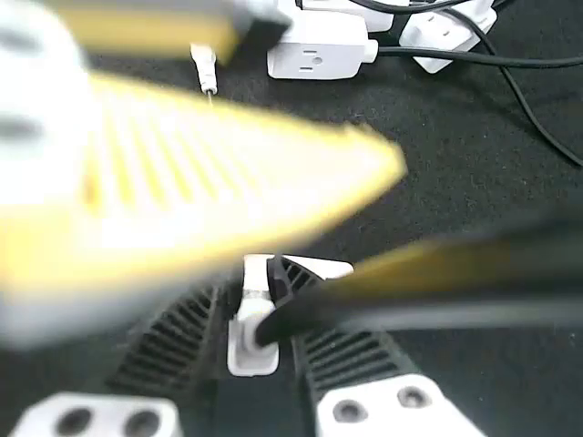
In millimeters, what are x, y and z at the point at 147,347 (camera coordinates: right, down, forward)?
(-29, 28, 87)

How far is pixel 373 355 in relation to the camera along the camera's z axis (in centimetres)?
8.5

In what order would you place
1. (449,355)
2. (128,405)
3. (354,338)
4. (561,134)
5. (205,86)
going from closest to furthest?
(128,405), (354,338), (449,355), (205,86), (561,134)

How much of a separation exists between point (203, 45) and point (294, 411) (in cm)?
14.7

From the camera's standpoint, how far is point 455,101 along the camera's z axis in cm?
22.9

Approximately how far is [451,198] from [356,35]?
0.094 metres

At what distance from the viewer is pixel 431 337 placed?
188 millimetres

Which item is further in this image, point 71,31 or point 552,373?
point 552,373

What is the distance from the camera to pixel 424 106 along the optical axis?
0.226 metres

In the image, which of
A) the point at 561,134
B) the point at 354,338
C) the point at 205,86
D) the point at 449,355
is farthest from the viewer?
the point at 561,134

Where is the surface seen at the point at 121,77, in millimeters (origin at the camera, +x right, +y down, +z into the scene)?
(-85, -69, 214)

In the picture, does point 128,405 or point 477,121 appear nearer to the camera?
point 128,405

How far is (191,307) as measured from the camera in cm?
10.2

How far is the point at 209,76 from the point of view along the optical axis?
0.690 feet

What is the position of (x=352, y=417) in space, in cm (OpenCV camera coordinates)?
(1.2, 3.6, 7.4)

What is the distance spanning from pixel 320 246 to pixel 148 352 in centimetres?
12.0

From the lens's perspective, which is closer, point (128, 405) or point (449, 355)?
point (128, 405)

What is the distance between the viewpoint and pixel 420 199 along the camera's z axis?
20.8 cm

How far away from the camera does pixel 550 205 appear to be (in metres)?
0.214

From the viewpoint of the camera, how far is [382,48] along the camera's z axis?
0.715 feet

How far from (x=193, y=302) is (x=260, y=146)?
0.195 feet

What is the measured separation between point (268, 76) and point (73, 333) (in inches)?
6.11

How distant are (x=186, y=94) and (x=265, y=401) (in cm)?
15.2
